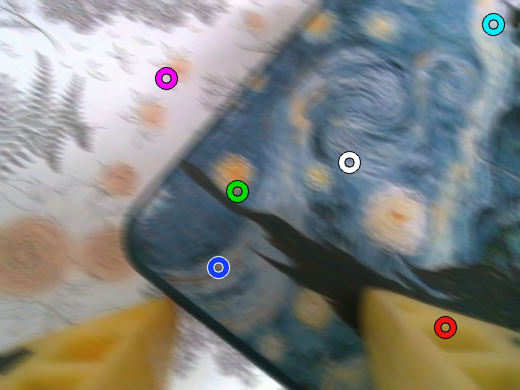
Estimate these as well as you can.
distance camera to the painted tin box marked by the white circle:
11.1 cm
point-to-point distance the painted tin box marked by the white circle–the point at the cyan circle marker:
9.5 cm
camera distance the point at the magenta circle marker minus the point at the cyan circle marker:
5.9 cm
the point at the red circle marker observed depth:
7.1 cm
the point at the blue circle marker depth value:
9.6 cm
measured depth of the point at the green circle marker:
10.2 cm
